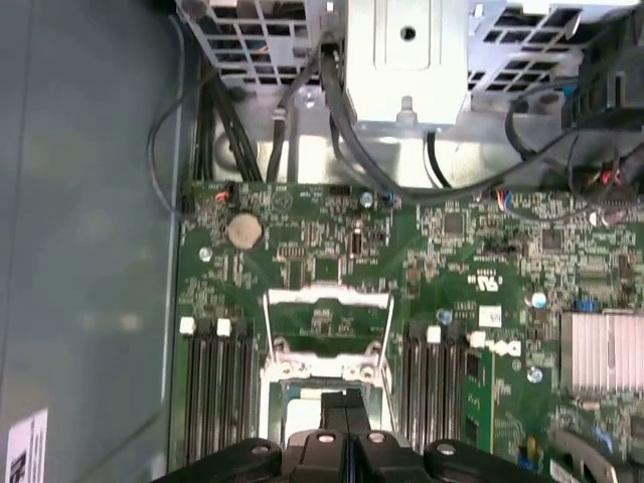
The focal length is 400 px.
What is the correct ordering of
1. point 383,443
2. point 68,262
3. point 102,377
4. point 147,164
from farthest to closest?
point 147,164 → point 102,377 → point 68,262 → point 383,443

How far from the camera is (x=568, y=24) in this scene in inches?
6.88

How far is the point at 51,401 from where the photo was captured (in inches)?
5.30

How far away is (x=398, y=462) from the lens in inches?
3.71

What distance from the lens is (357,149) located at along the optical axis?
0.18m

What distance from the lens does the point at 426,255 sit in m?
0.23

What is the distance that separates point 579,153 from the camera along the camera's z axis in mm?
235

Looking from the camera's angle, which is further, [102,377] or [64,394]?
[102,377]

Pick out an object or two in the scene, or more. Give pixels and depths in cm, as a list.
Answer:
- cpu cover (327, 293): 23.4 cm
- green motherboard (332, 236): 23.6 cm

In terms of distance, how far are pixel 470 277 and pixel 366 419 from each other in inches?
5.19

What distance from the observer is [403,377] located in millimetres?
227

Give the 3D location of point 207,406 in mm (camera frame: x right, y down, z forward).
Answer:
(-65, 93, 230)

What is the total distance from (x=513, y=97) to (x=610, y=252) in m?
0.11

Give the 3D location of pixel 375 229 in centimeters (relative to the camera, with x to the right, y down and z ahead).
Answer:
(3.3, -0.9, 23.6)

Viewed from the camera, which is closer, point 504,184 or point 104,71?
point 104,71

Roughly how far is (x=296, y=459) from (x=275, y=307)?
136 millimetres

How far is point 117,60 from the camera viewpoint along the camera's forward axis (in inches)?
6.59

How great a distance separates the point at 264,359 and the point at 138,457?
79mm
